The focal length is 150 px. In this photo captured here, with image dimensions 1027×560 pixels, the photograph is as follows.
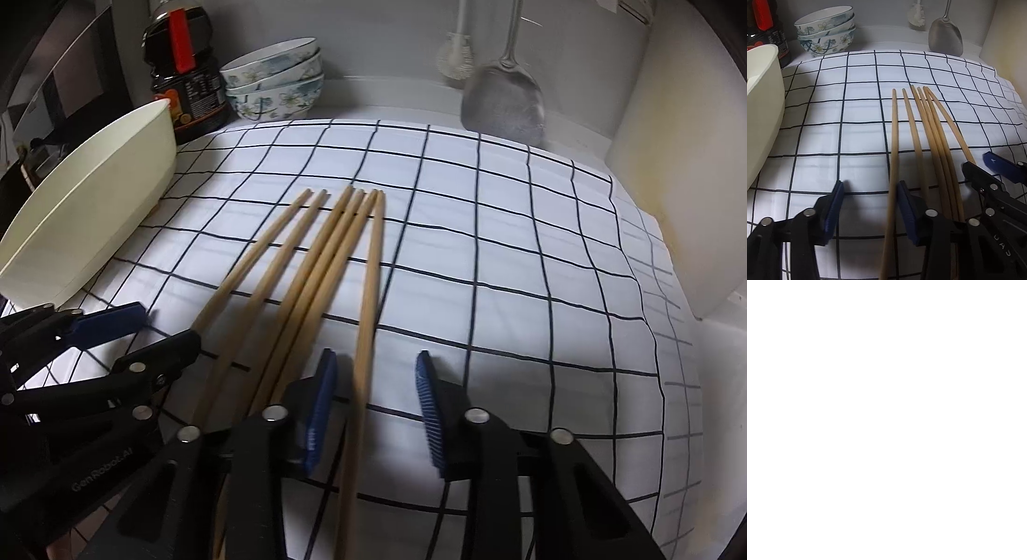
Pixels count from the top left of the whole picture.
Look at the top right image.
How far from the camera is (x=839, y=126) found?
0.158m

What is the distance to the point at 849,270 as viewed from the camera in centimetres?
8.2

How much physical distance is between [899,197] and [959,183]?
0.226 ft

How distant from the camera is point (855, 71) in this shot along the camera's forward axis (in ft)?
0.701

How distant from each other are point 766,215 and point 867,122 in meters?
0.148

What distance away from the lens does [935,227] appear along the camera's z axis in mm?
65

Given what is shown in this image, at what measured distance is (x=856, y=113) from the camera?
171mm

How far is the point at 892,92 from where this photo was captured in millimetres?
197

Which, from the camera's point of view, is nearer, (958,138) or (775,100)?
(775,100)

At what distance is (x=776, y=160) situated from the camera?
126 millimetres

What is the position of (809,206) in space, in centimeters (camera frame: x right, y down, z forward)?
(-6.6, 5.8, 10.8)

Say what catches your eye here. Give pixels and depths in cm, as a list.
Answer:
- checked cloth [845,135]: 15.2 cm
- cream container [748,130]: 7.9 cm

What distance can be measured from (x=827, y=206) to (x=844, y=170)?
5.3 centimetres

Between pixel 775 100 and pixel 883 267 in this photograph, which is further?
pixel 775 100

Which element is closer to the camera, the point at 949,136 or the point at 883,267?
the point at 883,267

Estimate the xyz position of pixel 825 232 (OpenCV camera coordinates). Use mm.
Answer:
(-31, 49, 63)

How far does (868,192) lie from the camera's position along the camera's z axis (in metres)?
0.122

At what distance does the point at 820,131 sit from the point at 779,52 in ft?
0.763
